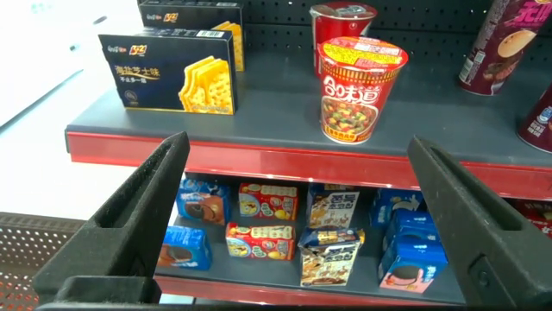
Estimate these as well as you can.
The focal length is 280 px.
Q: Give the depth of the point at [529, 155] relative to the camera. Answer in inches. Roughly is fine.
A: 13 inches
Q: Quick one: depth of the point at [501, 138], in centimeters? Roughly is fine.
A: 36 centimeters
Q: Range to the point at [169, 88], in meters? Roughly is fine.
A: 0.37 meters
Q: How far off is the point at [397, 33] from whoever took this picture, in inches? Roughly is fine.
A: 21 inches
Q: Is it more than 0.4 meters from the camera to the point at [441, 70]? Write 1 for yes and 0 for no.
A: 1
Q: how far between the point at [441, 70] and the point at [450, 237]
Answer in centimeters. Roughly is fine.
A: 50 centimeters
